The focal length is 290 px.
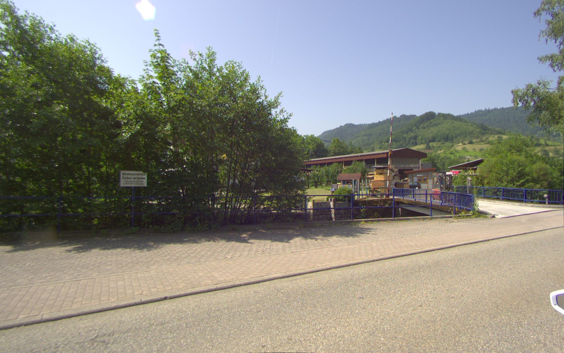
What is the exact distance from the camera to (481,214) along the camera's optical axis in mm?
13878

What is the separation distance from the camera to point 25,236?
823 centimetres

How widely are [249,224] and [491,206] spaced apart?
52.4ft

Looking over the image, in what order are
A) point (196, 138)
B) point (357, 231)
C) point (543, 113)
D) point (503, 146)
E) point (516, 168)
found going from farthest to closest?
point (503, 146)
point (516, 168)
point (543, 113)
point (196, 138)
point (357, 231)

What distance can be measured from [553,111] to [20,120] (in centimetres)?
2935

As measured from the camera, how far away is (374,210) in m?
25.1

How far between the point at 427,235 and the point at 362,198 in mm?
16882

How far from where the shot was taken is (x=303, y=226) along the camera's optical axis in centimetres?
1011

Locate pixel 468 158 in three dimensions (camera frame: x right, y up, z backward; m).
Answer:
(40.52, 4.16, -63.75)

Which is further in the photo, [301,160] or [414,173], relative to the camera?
[414,173]

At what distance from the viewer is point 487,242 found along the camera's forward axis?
293 inches

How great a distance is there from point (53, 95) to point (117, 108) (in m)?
1.63

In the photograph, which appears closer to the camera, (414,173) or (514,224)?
(514,224)

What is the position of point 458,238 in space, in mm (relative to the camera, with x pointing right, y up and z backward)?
(4776, -1566, -7929)

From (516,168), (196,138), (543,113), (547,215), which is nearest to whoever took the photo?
(196,138)

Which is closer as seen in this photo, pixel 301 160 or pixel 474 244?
pixel 474 244

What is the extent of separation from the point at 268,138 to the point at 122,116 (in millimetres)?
4509

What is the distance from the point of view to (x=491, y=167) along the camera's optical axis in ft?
107

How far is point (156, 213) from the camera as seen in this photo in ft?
32.1

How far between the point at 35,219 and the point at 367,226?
11691 mm

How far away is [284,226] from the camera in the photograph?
32.9ft

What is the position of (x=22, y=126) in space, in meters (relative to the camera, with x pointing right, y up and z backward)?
(-7.97, 1.54, -8.81)

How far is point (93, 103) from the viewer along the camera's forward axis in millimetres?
9758
